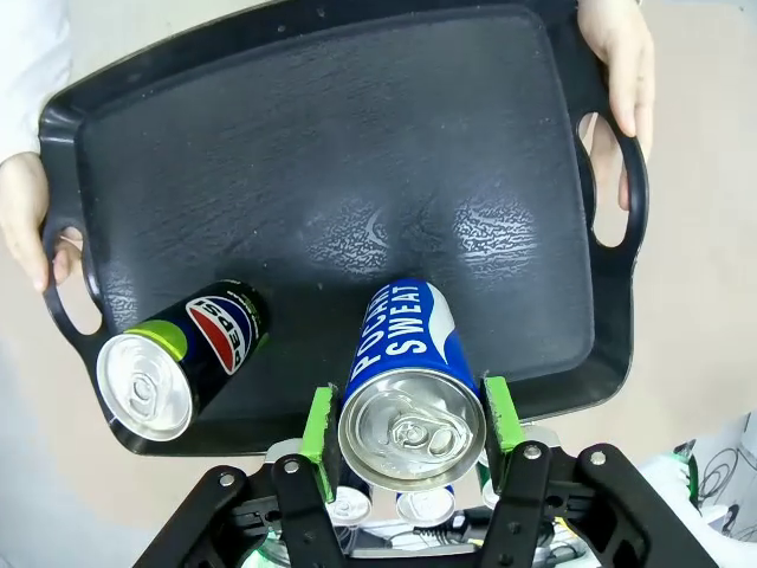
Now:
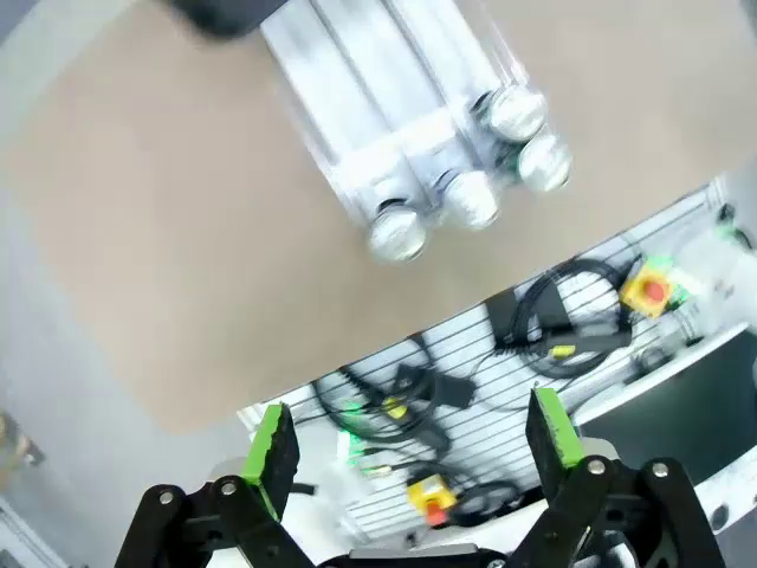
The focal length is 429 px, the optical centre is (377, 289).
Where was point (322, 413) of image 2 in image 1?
hidden
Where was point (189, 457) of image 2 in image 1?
hidden
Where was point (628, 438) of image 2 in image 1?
out of view
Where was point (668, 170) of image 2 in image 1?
[636, 439]
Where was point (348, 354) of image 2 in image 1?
hidden
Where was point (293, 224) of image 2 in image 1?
hidden
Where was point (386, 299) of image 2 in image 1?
hidden
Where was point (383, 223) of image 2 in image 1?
hidden
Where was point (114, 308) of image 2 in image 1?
[59, 405]
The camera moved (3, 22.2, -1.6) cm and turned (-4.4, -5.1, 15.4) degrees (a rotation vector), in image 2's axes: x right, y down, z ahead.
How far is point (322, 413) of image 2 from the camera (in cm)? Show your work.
Match in image 1: hidden, so can't triangulate
Estimated depth ≈ 76.7 cm
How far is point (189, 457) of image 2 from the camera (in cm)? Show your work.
Match in image 1: hidden, so can't triangulate
Estimated depth ≈ 185.4 cm
